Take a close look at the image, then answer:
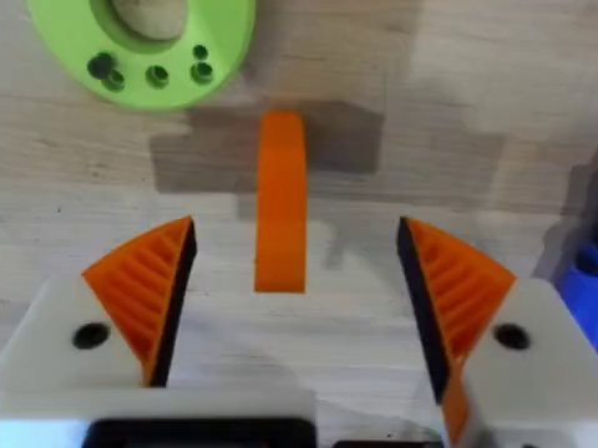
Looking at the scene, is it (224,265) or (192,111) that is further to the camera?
(224,265)

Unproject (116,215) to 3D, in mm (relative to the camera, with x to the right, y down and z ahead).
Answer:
(-102, -5, 255)

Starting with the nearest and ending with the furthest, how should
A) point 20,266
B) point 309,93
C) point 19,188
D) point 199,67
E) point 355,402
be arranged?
point 199,67
point 309,93
point 19,188
point 20,266
point 355,402

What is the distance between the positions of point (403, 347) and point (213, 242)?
160 millimetres

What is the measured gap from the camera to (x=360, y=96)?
22.0 centimetres

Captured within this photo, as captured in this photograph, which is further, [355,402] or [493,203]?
[355,402]

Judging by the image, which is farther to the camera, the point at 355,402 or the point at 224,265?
the point at 355,402

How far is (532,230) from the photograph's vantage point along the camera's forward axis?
272 millimetres

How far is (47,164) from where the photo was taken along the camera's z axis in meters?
0.234

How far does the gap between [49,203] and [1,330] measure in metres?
0.117

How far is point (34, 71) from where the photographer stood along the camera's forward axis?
20.7cm

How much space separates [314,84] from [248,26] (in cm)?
4.6

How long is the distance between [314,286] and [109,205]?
0.433 feet

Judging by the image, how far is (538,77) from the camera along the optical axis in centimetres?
21.8

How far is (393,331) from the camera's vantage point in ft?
1.048

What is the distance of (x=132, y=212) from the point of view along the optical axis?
0.832ft

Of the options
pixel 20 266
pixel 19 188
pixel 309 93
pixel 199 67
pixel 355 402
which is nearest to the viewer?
pixel 199 67

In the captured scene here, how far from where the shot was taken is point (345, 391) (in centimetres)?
35.7

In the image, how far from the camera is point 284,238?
0.171m

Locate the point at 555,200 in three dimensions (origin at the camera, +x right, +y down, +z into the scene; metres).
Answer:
(0.146, -0.013, 0.260)

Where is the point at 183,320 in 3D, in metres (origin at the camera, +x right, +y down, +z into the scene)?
(-0.077, 0.064, 0.304)

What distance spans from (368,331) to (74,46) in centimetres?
24.4

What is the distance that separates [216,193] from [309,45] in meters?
0.092
